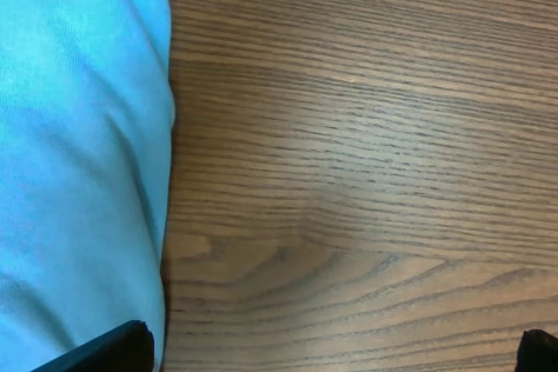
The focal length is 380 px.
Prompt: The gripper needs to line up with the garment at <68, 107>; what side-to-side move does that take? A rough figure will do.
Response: Left by 12 cm

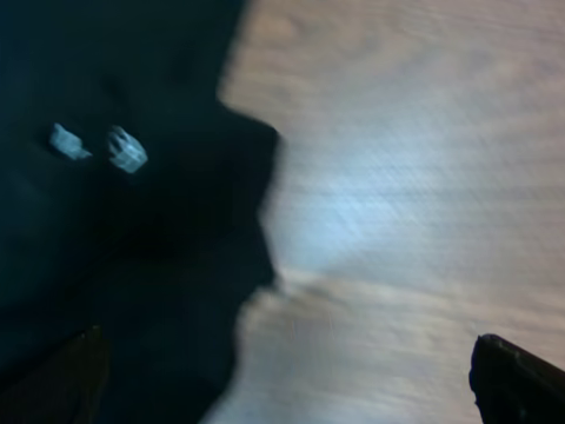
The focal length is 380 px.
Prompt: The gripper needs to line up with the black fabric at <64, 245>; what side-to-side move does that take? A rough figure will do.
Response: Left by 10 cm

